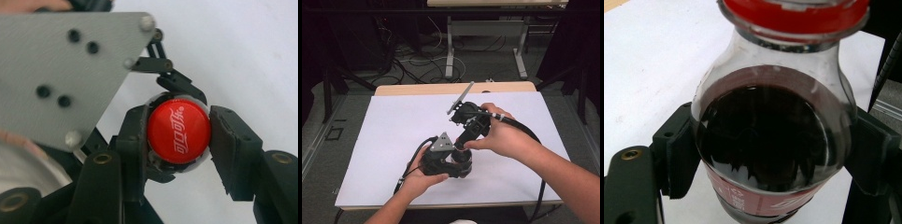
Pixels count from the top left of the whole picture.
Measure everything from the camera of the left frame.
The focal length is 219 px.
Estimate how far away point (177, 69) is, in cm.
32.5
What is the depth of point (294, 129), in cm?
30.8
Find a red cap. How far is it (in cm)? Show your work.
Location: (177, 131)
Opposite edges: (178, 97), (178, 164)
Apparent size = 164 - 97 = 67 px
True size ≈ 3.1 cm
Depth = focal length * true size / apparent size = 219 * 3.1 / 67 = 10.1 cm
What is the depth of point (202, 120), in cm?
10.2
